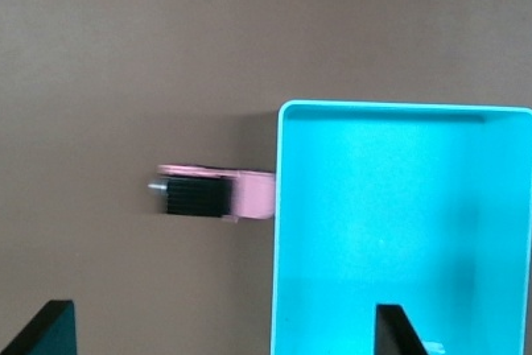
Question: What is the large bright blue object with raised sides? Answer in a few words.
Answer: An open bin or tray

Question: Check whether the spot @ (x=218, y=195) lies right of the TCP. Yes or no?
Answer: no

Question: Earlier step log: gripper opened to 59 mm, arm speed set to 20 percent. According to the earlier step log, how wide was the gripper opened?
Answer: The gripper was opened to 59 mm.

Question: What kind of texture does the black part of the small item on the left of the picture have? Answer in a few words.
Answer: Ribbed, with parallel ridges

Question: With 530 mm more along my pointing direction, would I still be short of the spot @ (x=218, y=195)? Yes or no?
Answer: no

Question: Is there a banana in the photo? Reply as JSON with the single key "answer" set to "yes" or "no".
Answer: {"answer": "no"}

